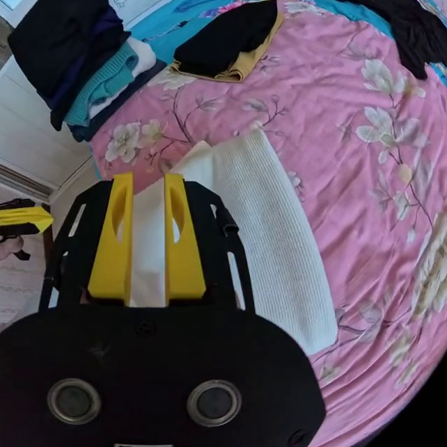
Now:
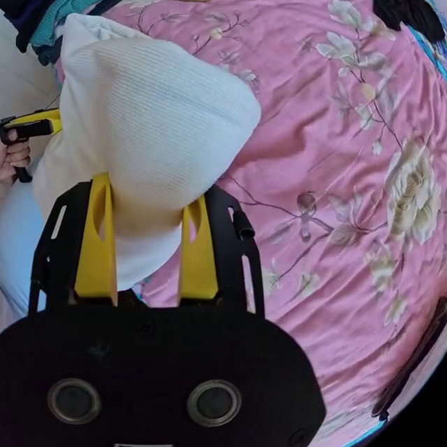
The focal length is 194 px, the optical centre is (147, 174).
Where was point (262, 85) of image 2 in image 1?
[306, 191]
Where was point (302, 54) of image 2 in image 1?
[344, 144]
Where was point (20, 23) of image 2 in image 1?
[53, 102]
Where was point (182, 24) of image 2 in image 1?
[219, 113]
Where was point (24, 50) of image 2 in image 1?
[58, 128]
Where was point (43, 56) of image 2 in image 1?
[77, 133]
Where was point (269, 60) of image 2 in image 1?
[312, 159]
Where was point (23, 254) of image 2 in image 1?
hidden
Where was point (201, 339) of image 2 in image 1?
on the gripper
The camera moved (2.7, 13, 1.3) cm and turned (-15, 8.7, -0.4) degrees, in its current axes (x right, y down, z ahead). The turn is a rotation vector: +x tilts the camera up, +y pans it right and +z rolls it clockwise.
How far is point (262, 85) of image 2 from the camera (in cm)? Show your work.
Same point in image 1: (306, 191)
Lens distortion: too large to triangulate
Depth ≈ 33.0 cm
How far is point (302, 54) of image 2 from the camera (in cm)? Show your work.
Same point in image 1: (344, 144)
Lens distortion: too large to triangulate
Depth ≈ 30.2 cm
